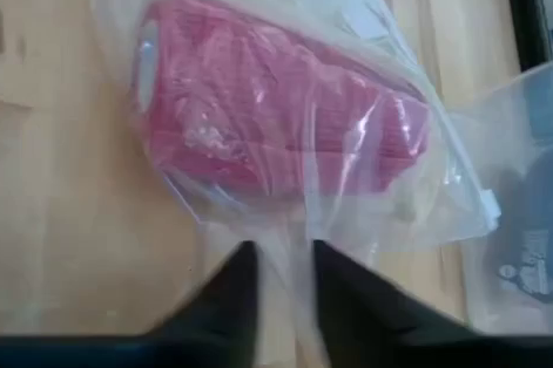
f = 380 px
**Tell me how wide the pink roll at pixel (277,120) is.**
roughly 5.1 centimeters

